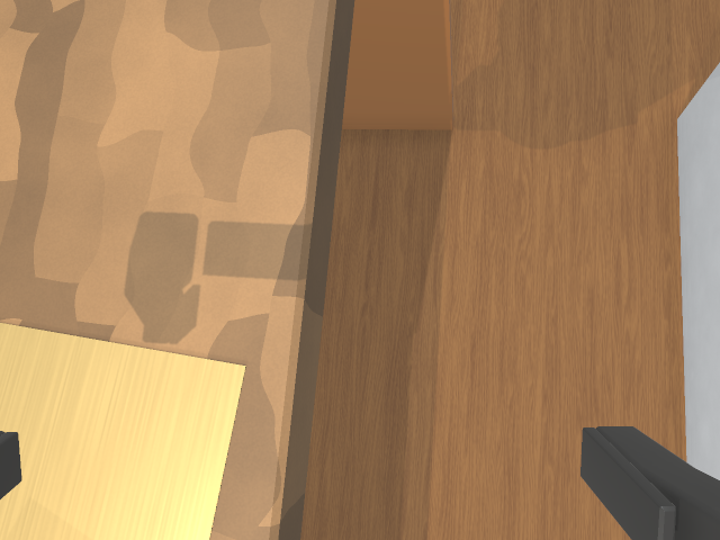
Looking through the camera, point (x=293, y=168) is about 0.18 meters away.
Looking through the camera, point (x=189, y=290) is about 0.18 meters away.
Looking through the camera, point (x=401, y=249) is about 0.97 meters away.
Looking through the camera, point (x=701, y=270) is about 0.82 meters away.
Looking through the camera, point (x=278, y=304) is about 0.17 meters away.
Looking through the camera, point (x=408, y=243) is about 0.97 meters away.
